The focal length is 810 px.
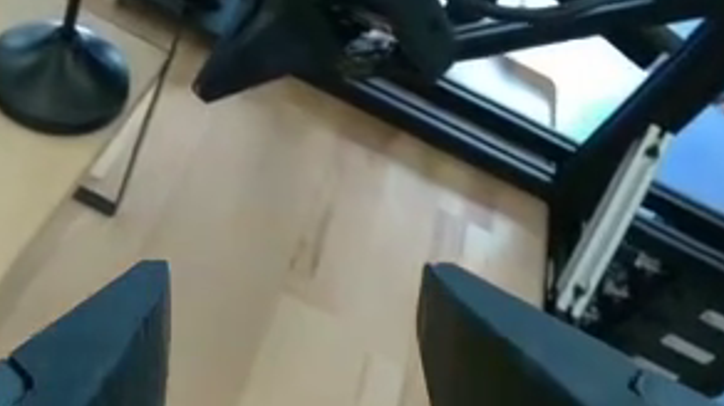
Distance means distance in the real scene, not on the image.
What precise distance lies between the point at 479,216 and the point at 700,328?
236mm

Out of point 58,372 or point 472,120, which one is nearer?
point 58,372

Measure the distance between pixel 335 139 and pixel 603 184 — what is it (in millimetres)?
215

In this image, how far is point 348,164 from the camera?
25.10 inches

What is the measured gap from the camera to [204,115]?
60.0 cm

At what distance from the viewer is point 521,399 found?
0.269ft

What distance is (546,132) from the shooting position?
741 mm

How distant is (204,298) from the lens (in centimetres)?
50.3

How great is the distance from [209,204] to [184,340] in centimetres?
10.8

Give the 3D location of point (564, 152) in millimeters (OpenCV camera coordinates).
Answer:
(169, -45, 729)

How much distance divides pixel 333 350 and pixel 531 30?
0.272m

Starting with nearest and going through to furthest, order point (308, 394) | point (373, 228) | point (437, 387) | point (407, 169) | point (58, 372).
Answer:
1. point (58, 372)
2. point (437, 387)
3. point (308, 394)
4. point (373, 228)
5. point (407, 169)

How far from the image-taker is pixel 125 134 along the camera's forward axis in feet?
1.812

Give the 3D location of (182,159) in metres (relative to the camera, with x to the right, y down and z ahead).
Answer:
(-0.129, -0.031, 0.563)

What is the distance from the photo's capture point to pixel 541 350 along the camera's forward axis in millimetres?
83

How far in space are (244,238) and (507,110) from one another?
0.300 meters

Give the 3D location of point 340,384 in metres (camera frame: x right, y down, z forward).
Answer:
(-0.015, 0.113, 0.512)

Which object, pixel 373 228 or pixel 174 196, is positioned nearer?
pixel 174 196

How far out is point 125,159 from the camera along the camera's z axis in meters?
0.538

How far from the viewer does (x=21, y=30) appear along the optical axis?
1.150 feet

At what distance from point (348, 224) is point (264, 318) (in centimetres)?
11.4

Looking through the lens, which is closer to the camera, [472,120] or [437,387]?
[437,387]

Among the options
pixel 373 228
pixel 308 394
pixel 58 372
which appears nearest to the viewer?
pixel 58 372
